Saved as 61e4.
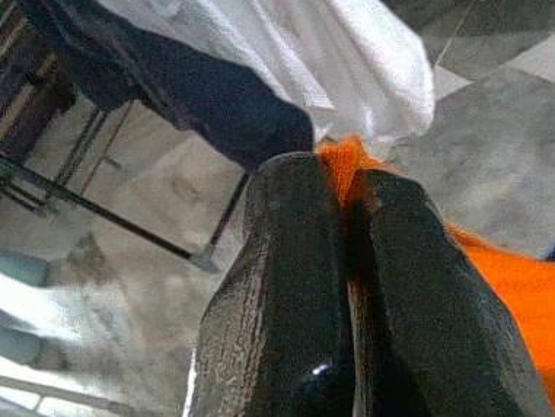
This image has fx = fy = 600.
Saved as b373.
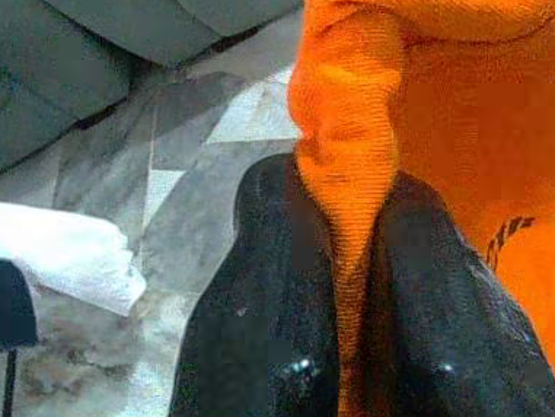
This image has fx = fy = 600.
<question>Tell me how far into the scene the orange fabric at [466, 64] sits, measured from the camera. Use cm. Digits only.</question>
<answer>10.1</answer>
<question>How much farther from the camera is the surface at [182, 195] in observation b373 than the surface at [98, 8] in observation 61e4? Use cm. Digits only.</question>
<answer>54.9</answer>
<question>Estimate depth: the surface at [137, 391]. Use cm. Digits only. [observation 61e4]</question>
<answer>117.7</answer>
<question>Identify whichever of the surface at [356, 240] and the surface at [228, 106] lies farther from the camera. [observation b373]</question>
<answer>surface at [228, 106]</answer>
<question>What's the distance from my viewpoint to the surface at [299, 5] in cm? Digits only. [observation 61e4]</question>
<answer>74.8</answer>
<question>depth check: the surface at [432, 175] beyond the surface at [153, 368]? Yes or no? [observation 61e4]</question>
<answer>no</answer>
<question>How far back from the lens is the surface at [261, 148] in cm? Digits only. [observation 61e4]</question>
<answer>61.7</answer>
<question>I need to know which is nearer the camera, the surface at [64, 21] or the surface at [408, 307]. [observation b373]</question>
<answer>surface at [408, 307]</answer>
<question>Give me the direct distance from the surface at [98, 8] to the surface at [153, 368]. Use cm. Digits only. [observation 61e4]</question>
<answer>79.7</answer>
